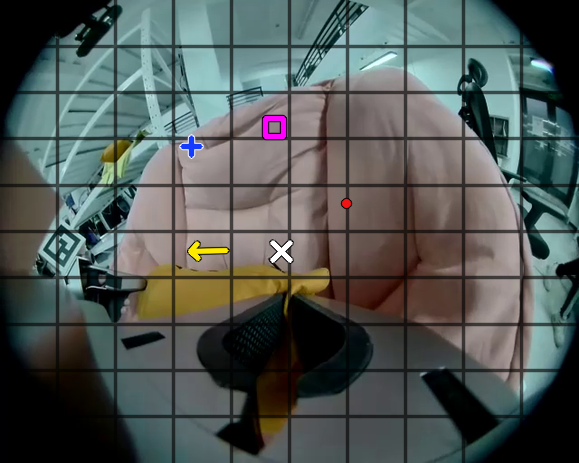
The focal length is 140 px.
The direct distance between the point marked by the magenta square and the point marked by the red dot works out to 18 cm.
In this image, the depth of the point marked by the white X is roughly 22 cm.
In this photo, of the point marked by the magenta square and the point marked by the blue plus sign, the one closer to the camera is the point marked by the magenta square.
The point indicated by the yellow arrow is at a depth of 29 cm.
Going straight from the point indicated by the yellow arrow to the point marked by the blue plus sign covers 25 cm.
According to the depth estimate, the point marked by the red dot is 16 cm from the camera.
